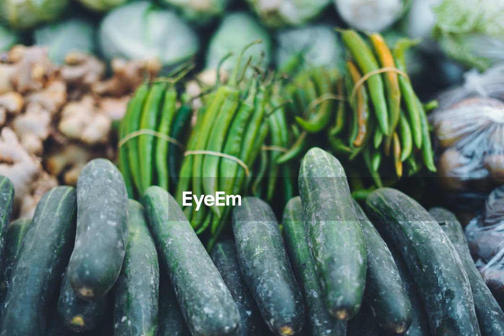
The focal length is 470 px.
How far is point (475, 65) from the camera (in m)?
0.77
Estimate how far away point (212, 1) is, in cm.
84.5
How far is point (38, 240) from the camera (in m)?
0.43
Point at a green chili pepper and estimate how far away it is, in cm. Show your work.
Pixel: (368, 67)
Edges: (349, 29), (388, 133)
Size in pixels = sqrt((388 - 349)^2 + (133 - 29)^2) = 111 px
Actual size: about 14.9 cm
Distance = focal length * actual size / size in pixels = 470 * 14.9 / 111 = 63.1 cm
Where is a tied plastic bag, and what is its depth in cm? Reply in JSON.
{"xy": [495, 82], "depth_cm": 67.1}
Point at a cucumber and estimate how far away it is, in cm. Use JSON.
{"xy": [432, 276], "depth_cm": 42.0}
